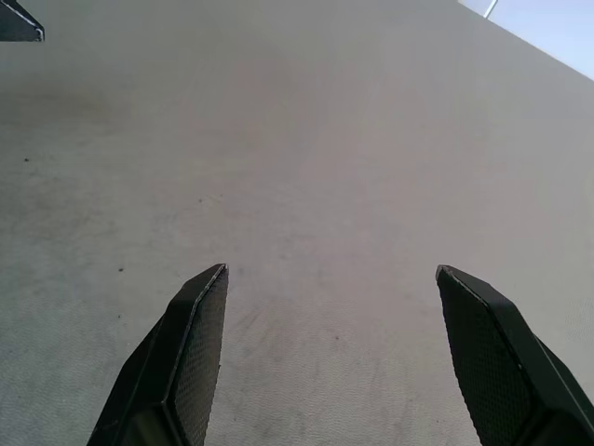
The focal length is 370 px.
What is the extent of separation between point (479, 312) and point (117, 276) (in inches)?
5.47

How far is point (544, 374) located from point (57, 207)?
19.2 cm

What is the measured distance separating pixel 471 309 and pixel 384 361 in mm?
84

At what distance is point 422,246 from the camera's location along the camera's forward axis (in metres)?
0.21

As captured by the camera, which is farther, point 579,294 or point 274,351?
point 579,294

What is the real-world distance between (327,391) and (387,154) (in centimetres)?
17.2

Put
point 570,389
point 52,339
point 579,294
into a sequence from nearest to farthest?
point 570,389 → point 52,339 → point 579,294

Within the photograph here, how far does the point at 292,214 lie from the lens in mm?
203

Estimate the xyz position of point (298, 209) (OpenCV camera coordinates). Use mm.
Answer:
(1, -7, 207)

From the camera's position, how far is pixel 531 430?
64mm

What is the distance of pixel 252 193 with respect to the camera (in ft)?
0.68

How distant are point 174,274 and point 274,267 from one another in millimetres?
46

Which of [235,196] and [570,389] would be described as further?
[235,196]

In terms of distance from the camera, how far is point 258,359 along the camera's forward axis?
14.7 centimetres

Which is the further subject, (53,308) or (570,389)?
(53,308)

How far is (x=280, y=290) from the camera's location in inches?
6.72

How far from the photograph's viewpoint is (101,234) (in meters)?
0.17

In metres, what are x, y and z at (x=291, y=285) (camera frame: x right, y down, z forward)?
(-0.002, 0.030, 0.174)

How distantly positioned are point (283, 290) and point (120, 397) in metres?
0.11

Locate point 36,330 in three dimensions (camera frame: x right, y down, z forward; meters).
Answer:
(-0.098, 0.040, 0.135)

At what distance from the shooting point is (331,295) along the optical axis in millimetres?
175

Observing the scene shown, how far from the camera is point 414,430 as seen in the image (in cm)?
14.4

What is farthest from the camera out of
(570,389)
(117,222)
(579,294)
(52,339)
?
(579,294)
